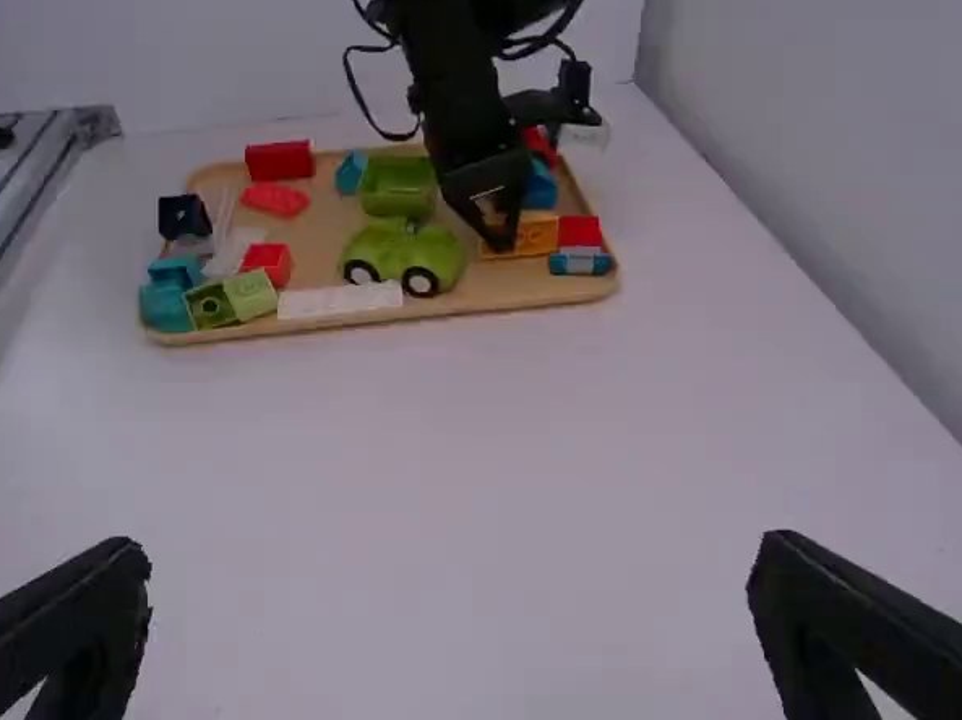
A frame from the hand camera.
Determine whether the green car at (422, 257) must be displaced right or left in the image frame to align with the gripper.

Right.

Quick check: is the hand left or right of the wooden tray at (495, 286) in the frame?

Left.

